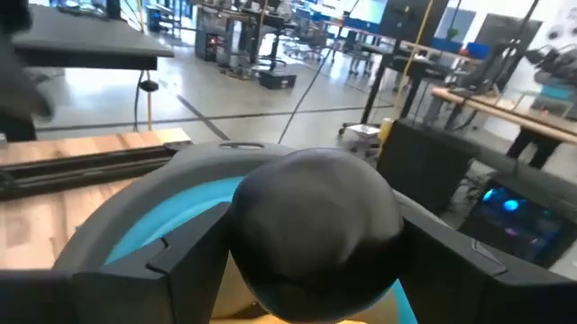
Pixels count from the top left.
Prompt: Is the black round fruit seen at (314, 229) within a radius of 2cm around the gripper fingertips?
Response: no

